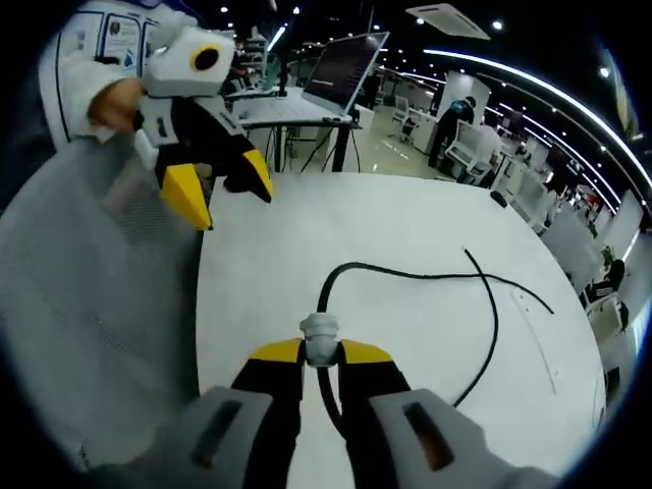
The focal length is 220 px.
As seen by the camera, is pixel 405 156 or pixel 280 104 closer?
pixel 280 104

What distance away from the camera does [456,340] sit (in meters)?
0.25

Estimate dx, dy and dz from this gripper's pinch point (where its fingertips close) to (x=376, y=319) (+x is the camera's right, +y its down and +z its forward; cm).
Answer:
(6.2, 3.5, 14.1)

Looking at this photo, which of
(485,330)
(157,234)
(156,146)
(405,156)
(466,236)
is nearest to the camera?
(156,146)

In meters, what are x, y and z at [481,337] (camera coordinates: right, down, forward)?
(0.250, 0.148, 0.256)

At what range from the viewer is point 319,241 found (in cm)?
35.0

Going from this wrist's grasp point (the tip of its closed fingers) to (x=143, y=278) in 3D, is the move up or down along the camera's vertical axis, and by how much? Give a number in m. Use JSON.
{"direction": "up", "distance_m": 0.024}

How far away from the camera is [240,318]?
235mm

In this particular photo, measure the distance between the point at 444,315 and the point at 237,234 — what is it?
13.88 inches

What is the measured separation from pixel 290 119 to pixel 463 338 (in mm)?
505

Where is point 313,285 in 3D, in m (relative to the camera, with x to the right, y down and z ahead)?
(-0.017, 0.054, 0.289)

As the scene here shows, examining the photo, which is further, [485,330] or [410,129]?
[410,129]

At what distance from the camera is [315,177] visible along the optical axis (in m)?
0.50

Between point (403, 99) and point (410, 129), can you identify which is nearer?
point (403, 99)

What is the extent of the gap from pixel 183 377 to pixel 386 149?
3.78m

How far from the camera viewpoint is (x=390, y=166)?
2726mm

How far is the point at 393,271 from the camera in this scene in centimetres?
32.6

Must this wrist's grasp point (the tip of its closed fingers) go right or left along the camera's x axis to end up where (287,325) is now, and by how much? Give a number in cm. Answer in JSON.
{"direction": "left", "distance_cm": 4.9}

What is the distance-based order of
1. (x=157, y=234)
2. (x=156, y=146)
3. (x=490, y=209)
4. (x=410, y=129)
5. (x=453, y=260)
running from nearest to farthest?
1. (x=156, y=146)
2. (x=157, y=234)
3. (x=453, y=260)
4. (x=490, y=209)
5. (x=410, y=129)

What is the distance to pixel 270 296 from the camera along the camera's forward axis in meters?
0.27

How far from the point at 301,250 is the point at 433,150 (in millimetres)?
3483

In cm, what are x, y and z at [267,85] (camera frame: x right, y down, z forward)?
(-36.2, -99.6, 102.1)

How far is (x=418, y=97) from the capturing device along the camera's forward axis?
13.904 feet

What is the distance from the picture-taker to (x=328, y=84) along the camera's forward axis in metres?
0.47

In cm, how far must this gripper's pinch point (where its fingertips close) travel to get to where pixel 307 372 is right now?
11.1

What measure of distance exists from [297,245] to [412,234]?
22.9 cm

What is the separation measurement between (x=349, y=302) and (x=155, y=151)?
27.5 cm
